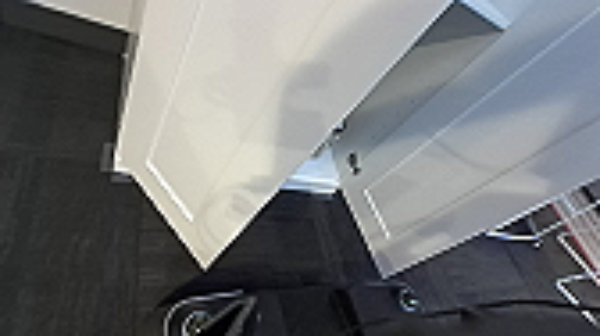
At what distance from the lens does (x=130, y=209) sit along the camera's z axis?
2.884ft

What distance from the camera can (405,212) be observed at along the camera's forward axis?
1057mm

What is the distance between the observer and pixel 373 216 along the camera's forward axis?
116.5 cm

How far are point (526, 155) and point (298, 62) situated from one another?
0.661 meters

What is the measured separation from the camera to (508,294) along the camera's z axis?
5.116 ft

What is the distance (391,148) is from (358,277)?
48.3cm

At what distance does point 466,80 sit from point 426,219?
1.378 ft

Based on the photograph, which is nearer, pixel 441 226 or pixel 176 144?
pixel 176 144

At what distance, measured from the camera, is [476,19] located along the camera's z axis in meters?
0.826

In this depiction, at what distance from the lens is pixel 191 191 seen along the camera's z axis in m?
0.722

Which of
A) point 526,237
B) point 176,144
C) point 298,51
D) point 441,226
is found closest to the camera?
point 298,51

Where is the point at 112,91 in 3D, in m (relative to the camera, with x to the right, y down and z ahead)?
(-0.602, -0.283, 1.050)

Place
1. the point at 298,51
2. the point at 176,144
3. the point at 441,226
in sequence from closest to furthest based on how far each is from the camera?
the point at 298,51
the point at 176,144
the point at 441,226

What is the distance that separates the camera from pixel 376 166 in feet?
3.744

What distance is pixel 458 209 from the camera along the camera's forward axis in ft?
2.993

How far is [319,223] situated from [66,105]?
2.966 feet

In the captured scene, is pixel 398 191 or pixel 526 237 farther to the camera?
pixel 526 237

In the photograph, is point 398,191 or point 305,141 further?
point 398,191

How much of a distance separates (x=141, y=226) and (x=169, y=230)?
75 mm

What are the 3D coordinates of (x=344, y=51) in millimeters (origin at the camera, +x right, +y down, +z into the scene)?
(60, -152, 389)

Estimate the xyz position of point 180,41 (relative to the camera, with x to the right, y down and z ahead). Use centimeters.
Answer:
(-19.9, -23.5, 55.3)

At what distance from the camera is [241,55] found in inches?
19.27

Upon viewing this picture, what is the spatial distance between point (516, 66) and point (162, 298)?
1.045m
